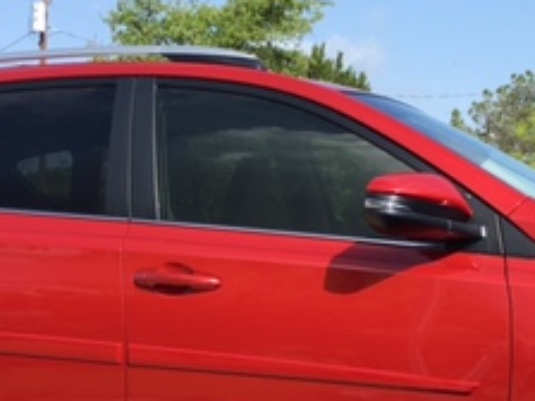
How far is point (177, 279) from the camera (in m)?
3.423
